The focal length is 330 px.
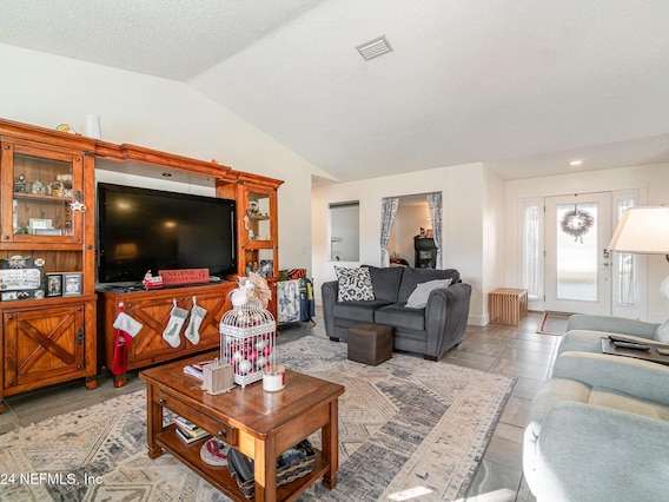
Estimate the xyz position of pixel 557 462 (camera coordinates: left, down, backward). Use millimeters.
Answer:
(-748, 707, -1057)

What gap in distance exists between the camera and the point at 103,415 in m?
2.40

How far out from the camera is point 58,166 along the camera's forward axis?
284 centimetres

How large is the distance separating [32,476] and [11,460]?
0.91 ft

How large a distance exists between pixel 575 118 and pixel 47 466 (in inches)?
208

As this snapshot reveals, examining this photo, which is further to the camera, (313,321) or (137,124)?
(313,321)

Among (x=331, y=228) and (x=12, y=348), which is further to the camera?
(x=331, y=228)

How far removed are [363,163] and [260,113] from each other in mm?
1857

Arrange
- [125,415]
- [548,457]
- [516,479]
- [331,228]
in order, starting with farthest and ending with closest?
[331,228], [125,415], [516,479], [548,457]

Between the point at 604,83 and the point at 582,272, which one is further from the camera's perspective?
the point at 582,272

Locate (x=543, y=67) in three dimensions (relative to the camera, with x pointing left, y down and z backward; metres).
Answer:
(-1.94, -1.70, -2.93)

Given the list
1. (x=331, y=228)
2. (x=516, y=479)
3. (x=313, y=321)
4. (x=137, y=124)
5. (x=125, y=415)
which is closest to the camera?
(x=516, y=479)

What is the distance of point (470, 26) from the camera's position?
2.68 m

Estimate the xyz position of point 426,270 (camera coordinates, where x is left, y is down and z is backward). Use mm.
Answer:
(-1256, 260, -4346)

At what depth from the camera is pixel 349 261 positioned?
22.4ft

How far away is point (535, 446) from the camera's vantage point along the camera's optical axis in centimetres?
125

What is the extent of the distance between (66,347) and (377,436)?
2.57 meters

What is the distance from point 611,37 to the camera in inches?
100

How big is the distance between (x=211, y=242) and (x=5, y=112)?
201 cm

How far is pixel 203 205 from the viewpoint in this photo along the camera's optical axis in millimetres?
3865

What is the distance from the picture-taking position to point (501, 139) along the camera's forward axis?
4181mm

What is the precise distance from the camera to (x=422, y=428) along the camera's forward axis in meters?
2.12

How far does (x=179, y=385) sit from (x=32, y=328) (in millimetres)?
1807
